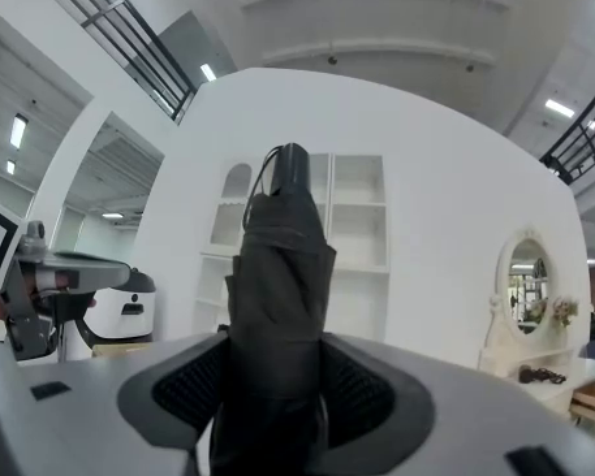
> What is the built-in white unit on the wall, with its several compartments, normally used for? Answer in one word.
Storage
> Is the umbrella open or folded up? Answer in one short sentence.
The umbrella is folded up.
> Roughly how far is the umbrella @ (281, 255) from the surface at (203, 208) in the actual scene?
1510 millimetres
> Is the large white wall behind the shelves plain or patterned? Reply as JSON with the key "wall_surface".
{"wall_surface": "plain"}
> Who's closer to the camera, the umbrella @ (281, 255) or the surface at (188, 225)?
The umbrella @ (281, 255)
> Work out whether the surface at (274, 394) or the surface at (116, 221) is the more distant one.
The surface at (116, 221)
